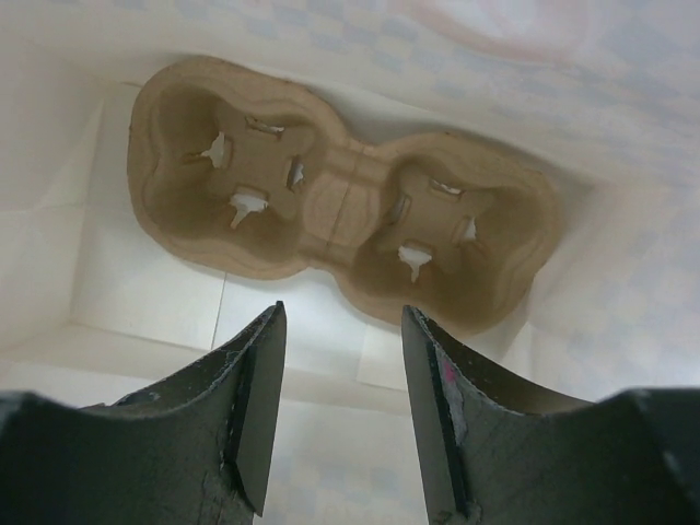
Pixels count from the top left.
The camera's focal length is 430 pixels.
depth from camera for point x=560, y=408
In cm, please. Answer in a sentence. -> The range from the camera to point x=560, y=408 is 6.6cm.
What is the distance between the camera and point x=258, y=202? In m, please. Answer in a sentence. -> The camera sees point x=258, y=202 at a depth of 0.254m.
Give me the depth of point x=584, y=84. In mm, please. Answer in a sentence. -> The distance between the lens and point x=584, y=84 is 120mm.
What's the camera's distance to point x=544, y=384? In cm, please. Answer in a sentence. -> The estimated depth of point x=544, y=384 from the camera is 20.7cm.
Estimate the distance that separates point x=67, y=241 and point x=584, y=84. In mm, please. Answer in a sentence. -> distance from point x=67, y=241 to point x=584, y=84 is roughly 278mm
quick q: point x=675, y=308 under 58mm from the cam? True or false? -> false
